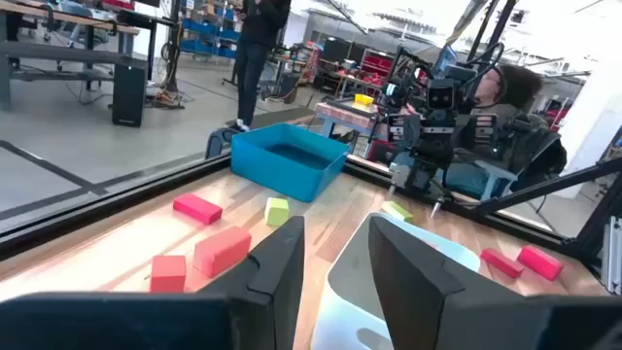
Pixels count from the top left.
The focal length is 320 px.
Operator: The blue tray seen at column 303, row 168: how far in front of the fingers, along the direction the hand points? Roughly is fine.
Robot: around 42 centimetres
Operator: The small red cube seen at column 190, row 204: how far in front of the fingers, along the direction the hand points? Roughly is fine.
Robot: around 30 centimetres
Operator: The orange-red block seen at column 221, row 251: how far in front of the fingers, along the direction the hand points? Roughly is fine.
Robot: around 19 centimetres
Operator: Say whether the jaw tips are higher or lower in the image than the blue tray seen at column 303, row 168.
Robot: lower
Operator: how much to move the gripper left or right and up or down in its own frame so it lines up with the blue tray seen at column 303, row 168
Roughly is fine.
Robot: left by 3 centimetres, down by 11 centimetres
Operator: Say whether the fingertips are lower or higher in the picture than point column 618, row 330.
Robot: higher
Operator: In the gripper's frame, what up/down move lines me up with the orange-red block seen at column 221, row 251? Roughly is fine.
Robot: down by 13 centimetres
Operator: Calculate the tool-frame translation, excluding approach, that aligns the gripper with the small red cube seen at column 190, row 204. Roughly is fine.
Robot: left by 18 centimetres, down by 13 centimetres
